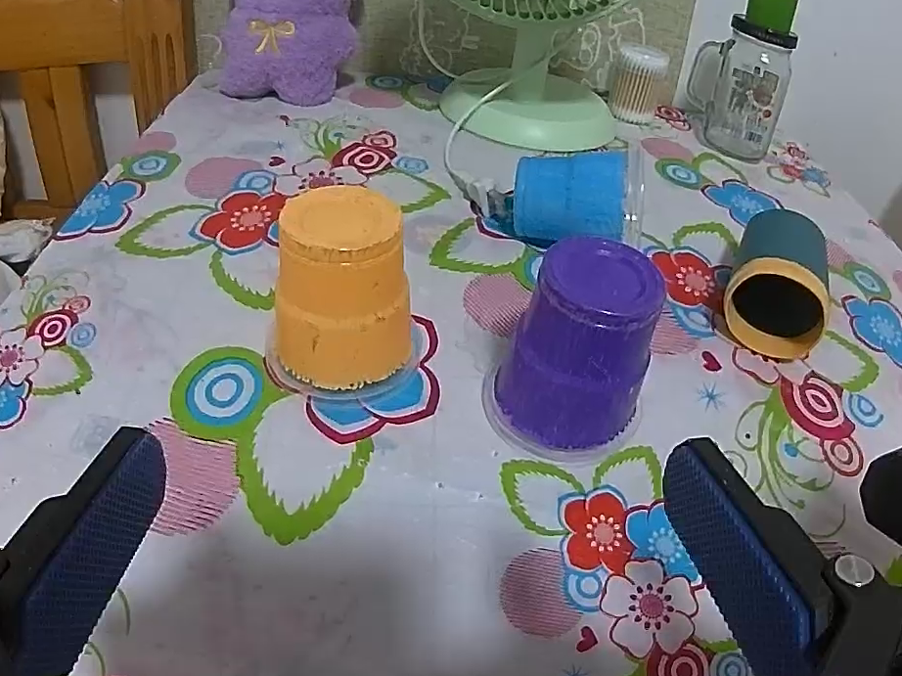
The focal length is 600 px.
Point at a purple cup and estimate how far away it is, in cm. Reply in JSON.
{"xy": [584, 355], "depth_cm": 22.6}
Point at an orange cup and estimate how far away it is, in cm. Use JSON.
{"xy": [339, 296], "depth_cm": 24.7}
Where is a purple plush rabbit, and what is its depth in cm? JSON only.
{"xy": [291, 3], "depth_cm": 51.7}
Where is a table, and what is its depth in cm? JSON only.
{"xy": [305, 605], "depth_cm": 19.2}
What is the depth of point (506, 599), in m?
0.198
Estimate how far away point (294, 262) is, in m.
0.246
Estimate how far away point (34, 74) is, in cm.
60.7
